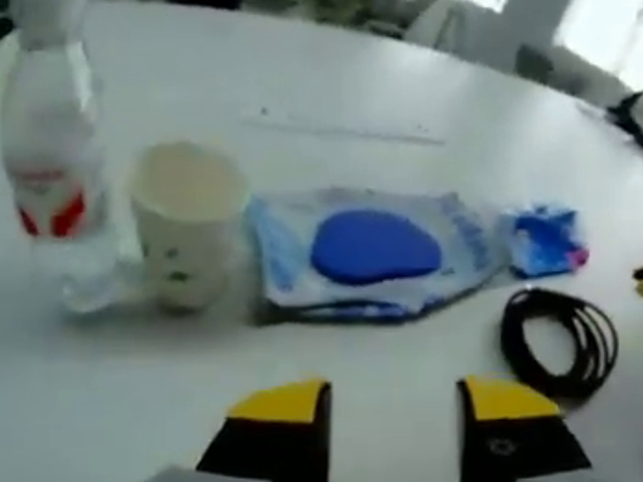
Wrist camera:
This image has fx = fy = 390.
Between the white paper cup at pixel (187,222) and the blue patterned tissue pack at pixel (545,237), the one more in the foreground is the white paper cup.
The distance between the lens and the point at (296,279) is 25.9 centimetres.
The estimated distance from the blue patterned tissue pack at pixel (545,237) to the white paper cup at pixel (187,222) is 36.6 centimetres.
Seen from the camera, the point at (483,368) lies at a depth of 24.8 centimetres.
The 3D distance between the point at (93,394) and the point at (296,279) comes to 14.9 centimetres.
From the viewpoint, the point at (453,196) is farther than the point at (111,241) by approximately 16.1 centimetres.
In this image, the depth of the point at (93,394) is roughly 17.6 centimetres.
